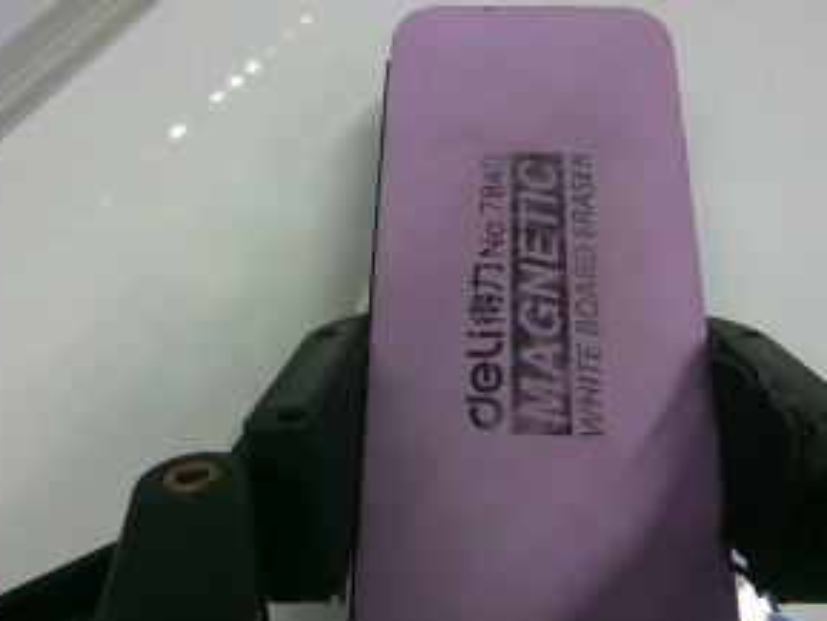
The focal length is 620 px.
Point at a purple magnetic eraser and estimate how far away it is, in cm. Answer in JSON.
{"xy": [542, 576], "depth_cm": 7.7}
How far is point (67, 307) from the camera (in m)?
0.126
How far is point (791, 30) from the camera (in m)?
0.148
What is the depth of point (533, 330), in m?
0.086
